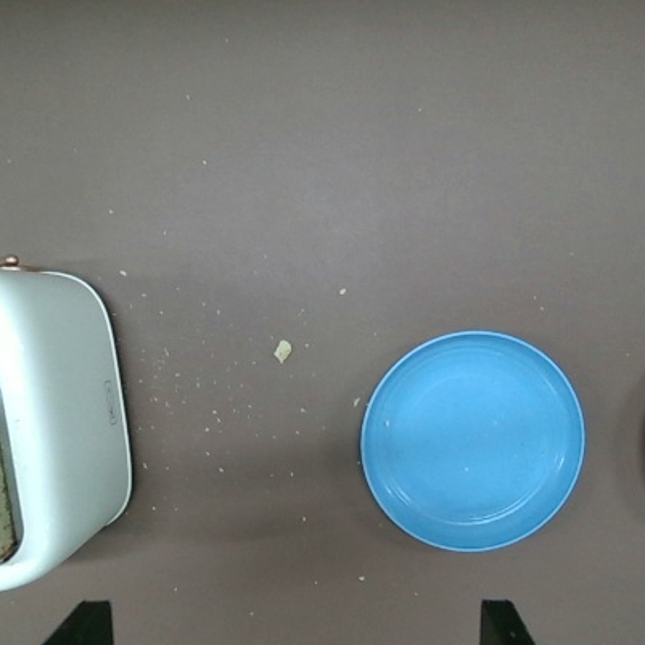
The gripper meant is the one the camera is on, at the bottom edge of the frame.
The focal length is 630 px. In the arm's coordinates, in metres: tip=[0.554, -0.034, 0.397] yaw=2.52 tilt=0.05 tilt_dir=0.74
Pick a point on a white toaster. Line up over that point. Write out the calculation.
White toaster: pixel (8, 324)
Going straight down, the gripper lands at: (331, 387)
Error right in the image ≈ -0.204 m
Error up in the image ≈ 0.069 m
Image right, in the arm's axes = (cos(yaw), sin(yaw)) = (cos(2.52), sin(2.52)) = (-0.813, 0.582)
Image up, in the arm's axes = (-sin(yaw), cos(yaw)) = (-0.582, -0.813)
Move = error right × image right + error up × image up = -0.204 × (-0.813, 0.582) + 0.069 × (-0.582, -0.813) = (0.126, -0.175) m
Target = tip + move = (0.554, -0.034) + (0.126, -0.175) = (0.680, -0.209) m
Length of the move = √(0.126² + (-0.175)²) = 0.216 m
Lined up to begin with (within 0.02 m)? 0.216 ≥ 0.02, so no
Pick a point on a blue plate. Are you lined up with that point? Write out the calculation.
Blue plate: pixel (473, 419)
Going straight down, the gripper lands at: (331, 387)
Error right in the image ≈ 0.128 m
Error up in the image ≈ -0.030 m
Image right, in the arm's axes = (cos(yaw), sin(yaw)) = (cos(2.52), sin(2.52)) = (-0.813, 0.582)
Image up, in the arm's axes = (-sin(yaw), cos(yaw)) = (-0.582, -0.813)
Move = error right × image right + error up × image up = 0.128 × (-0.813, 0.582) + (-0.030) × (-0.582, -0.813) = (-0.087, 0.099) m
Target = tip + move = (0.554, -0.034) + (-0.087, 0.099) = (0.467, 0.065) m
Length of the move = √((-0.087)² + 0.099²) = 0.132 m
Lined up (within 0.02 m)? 0.132 ≥ 0.02, so no
